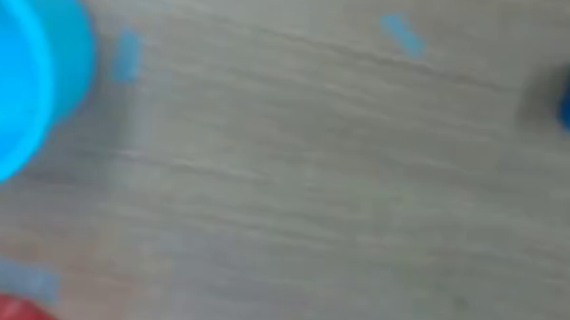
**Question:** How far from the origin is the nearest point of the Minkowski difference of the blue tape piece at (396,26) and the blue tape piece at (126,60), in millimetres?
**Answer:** 111

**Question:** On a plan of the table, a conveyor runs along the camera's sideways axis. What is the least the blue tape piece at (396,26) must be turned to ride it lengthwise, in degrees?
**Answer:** 43

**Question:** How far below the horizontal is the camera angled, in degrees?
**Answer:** 71

